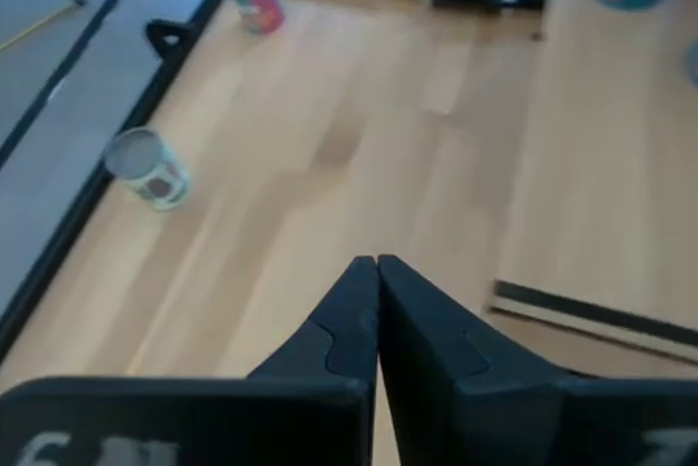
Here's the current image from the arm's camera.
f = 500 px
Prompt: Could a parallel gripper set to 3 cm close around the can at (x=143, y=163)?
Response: No.

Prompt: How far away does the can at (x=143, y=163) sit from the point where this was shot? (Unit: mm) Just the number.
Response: 550

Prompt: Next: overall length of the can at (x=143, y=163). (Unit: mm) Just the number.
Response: 104

